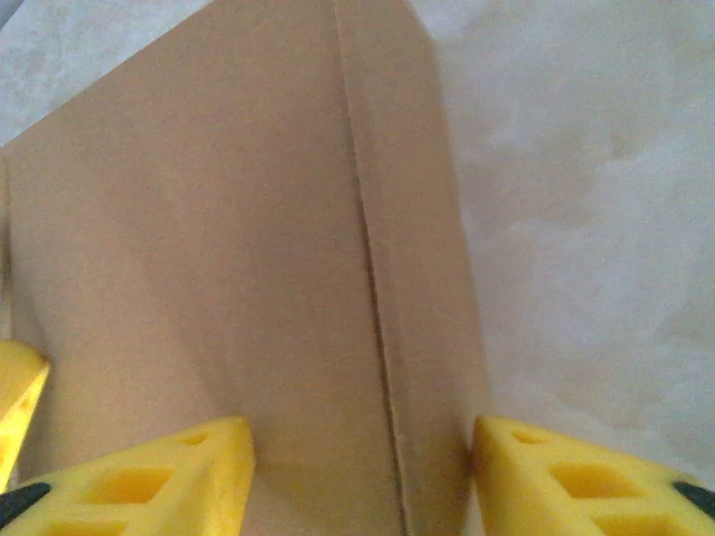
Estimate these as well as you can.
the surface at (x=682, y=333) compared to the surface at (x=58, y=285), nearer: the surface at (x=682, y=333)
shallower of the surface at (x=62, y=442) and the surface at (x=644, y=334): the surface at (x=644, y=334)
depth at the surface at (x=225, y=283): 113 mm
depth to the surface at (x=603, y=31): 107 mm
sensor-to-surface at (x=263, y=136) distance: 108 mm
